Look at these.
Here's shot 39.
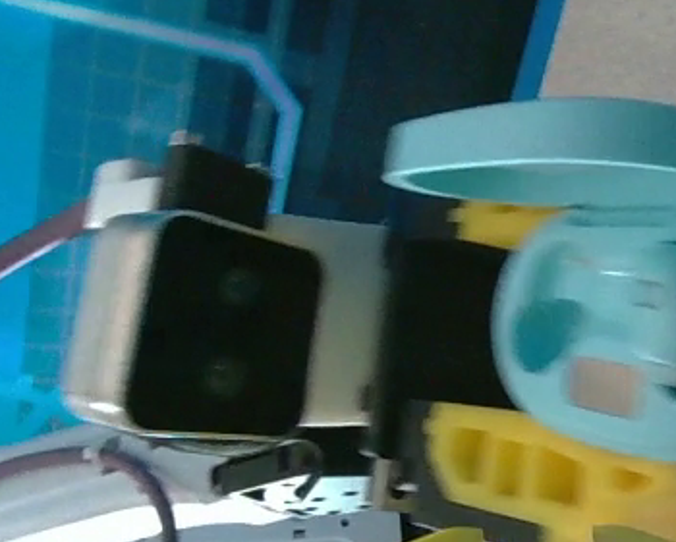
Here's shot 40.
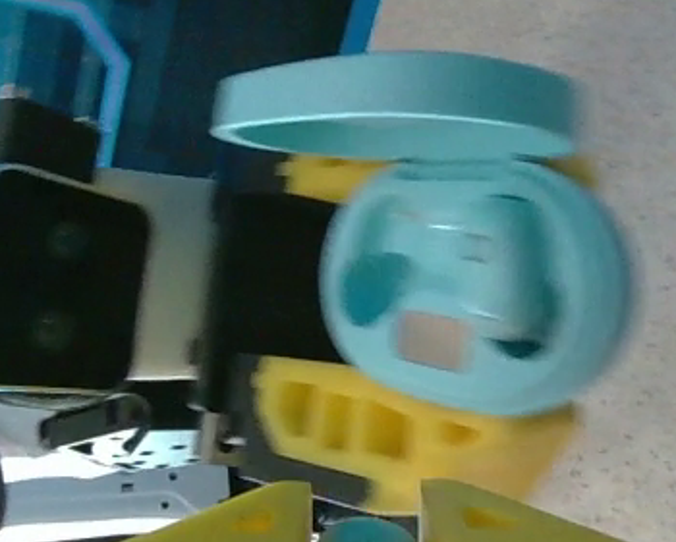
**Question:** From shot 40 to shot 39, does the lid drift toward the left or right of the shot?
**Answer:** Right

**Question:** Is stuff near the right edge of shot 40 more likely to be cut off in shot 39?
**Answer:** Yes

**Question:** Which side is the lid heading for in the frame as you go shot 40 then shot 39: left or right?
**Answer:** Right

